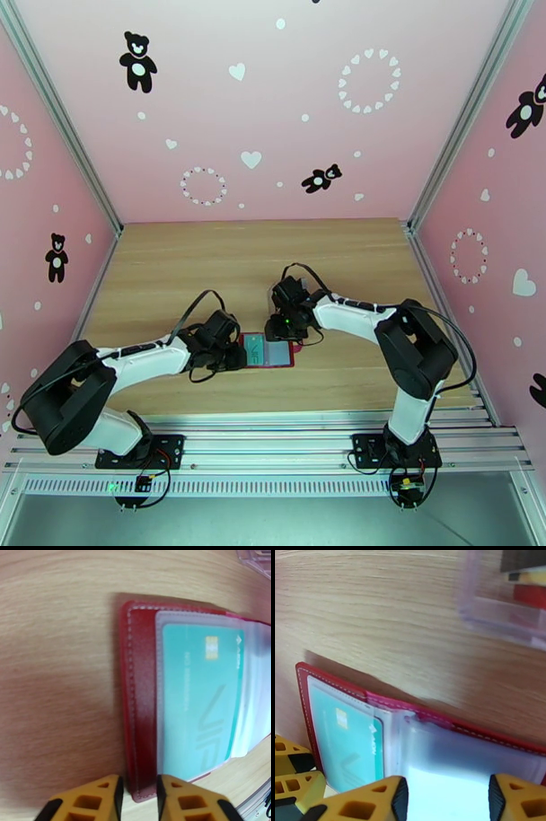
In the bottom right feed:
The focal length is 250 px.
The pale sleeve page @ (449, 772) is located 1.2 cm from the end effector's fingertips.
